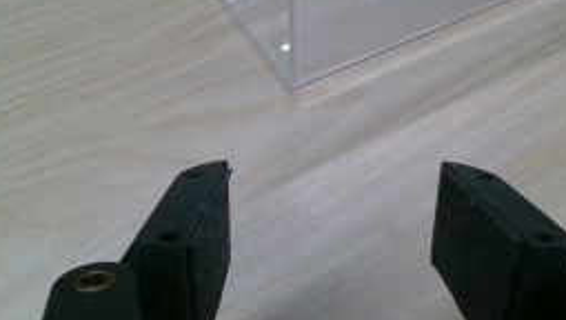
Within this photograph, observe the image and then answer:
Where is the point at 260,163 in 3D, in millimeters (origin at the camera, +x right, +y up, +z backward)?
(-7, -1, -156)

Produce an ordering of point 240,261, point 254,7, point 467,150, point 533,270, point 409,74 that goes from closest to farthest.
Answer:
1. point 533,270
2. point 240,261
3. point 467,150
4. point 409,74
5. point 254,7

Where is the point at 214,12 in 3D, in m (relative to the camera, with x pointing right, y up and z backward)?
(-0.027, 0.059, -0.200)

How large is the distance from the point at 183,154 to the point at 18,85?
0.228ft

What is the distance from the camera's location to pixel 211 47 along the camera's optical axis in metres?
0.188

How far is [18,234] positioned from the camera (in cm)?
14.3

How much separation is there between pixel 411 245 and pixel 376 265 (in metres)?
0.013

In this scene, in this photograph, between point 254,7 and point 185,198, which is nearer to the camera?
point 185,198

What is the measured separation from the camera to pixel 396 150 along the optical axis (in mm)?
158

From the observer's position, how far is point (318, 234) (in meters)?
0.141

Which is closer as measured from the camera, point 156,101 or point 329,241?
point 329,241

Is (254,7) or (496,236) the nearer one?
(496,236)

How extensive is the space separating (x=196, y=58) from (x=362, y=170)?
0.253 ft

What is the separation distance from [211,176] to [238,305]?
0.047 m

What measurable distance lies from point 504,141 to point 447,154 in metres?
0.021

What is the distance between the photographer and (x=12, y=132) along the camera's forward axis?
0.544 feet

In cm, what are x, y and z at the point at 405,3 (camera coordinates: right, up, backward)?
(4.2, 5.3, -16.9)

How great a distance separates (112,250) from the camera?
139mm

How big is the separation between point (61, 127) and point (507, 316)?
14.8cm

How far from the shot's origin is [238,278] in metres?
0.133

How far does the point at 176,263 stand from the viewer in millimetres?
74

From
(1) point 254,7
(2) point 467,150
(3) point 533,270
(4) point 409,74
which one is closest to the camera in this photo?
(3) point 533,270

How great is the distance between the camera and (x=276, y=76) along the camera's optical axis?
17.9 cm
